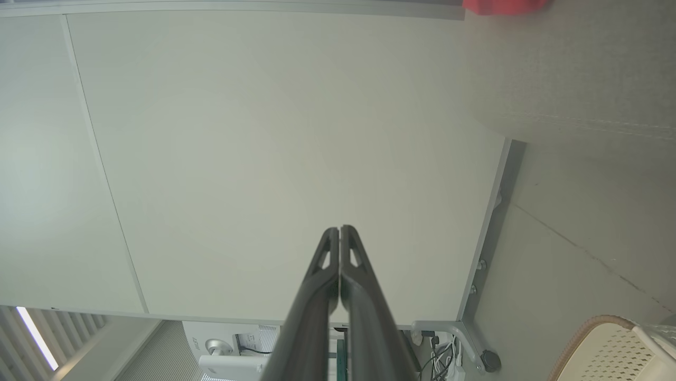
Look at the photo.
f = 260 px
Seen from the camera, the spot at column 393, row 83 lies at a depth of 649 mm.
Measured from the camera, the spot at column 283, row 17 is 609 mm away.
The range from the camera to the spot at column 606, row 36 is 140 mm.
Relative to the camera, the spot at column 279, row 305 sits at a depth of 863 mm.
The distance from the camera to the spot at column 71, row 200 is 750 mm.
